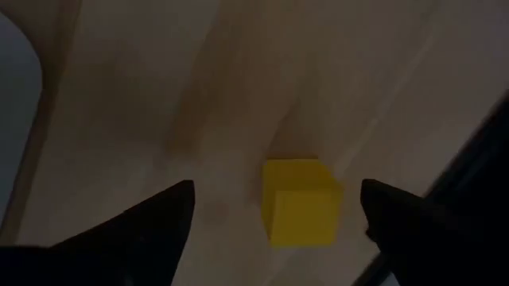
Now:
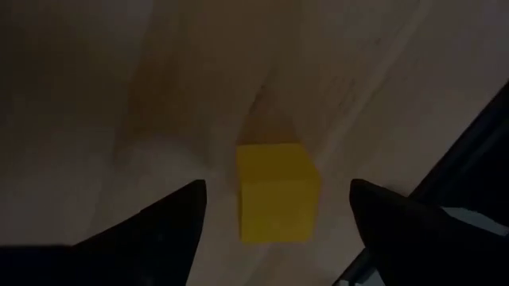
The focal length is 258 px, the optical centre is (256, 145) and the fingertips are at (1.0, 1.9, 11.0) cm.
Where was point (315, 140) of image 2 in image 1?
[333, 155]
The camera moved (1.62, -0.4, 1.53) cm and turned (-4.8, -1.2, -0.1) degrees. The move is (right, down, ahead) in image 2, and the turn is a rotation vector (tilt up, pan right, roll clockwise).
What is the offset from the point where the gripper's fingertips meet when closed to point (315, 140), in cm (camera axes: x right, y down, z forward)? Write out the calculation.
In image 1: (333, 155)
Lens distortion: small
Corrected for the turn = (333, 155) rotated by (4.8, 1.2, 0.1) degrees = (339, 134)
Shift in x = 339 − 315 = 24 px
Pixels from centre = 339 − 256 = 83 px
Depth = (focal length × move right − pixels from centre × move ahead) / shift = (258 × 1.62 − 83 × 1.53) / 24 = (417.96 − 126.99) / 24 = 290.97 / 24 = 12.1 cm
Right of the camera = (x − centre x) × depth / focal length = (315 − 256) × 12.1 / 258 = 2.8 cm
Down from the camera = (y − centre y) × depth / focal length = (140 − 145) × 12.1 / 258 = -0.2 cm
Offset = (right, down, depth) − fingertips = (2.8, -0.2, 12.1) − (1.0, 1.9, 11.0) = (1.8, -2.1, 1.1) cm
If I closed now, would that point be between the fingertips? no
